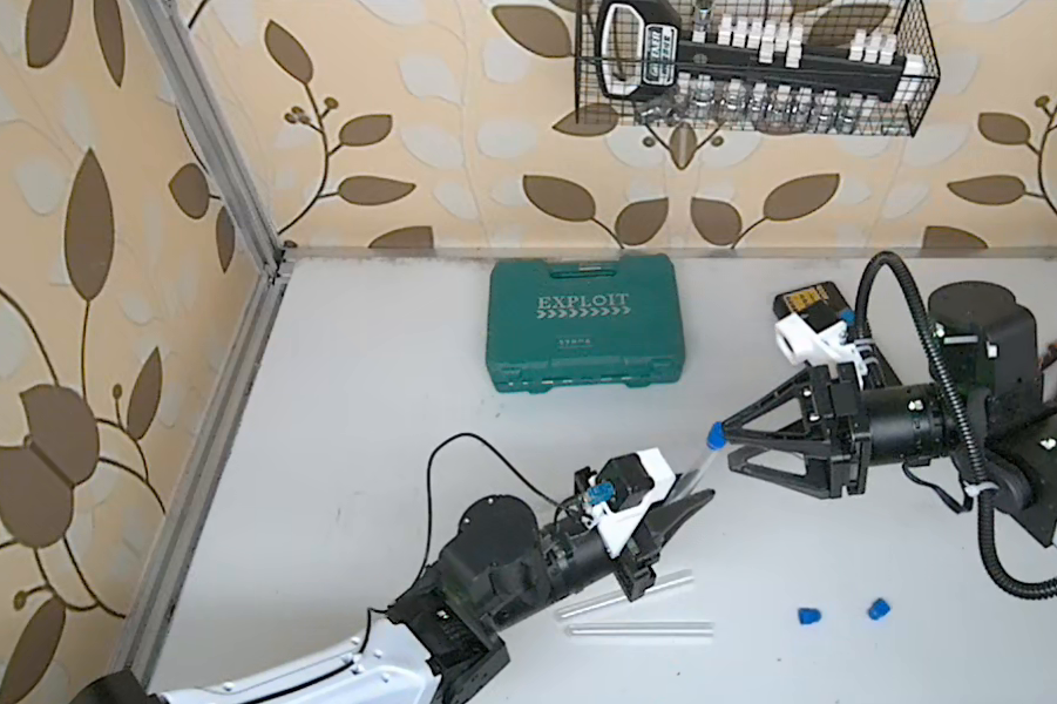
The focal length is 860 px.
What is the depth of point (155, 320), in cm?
99.9
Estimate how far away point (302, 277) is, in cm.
122.6
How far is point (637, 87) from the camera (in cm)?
90.1
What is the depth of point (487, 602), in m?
0.616
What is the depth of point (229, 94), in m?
1.074
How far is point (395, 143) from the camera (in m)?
1.123
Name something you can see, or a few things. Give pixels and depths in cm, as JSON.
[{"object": "aluminium frame post", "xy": [191, 56], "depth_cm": 102.0}, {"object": "black socket holder rail", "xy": [641, 52], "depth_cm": 86.3}]
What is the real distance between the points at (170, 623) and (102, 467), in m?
0.179
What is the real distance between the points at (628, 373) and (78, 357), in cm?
58.5
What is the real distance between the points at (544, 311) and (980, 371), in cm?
62.3
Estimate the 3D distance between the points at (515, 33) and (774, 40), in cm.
33.0
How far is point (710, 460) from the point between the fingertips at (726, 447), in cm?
1.8
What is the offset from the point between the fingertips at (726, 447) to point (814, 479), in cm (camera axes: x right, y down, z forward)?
6.8, 2.5, 0.1
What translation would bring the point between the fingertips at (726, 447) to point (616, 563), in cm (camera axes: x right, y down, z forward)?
-8.5, 9.3, 1.7
